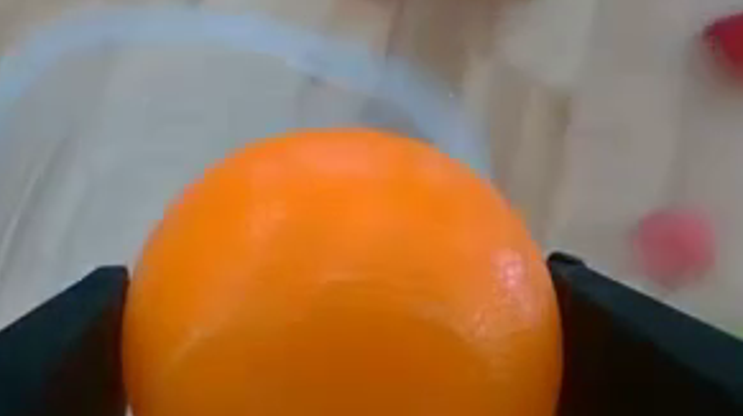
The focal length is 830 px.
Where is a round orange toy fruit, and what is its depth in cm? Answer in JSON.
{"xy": [343, 338], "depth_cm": 7.9}
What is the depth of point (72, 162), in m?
0.300
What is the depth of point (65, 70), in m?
0.315
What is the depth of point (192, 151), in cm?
30.7
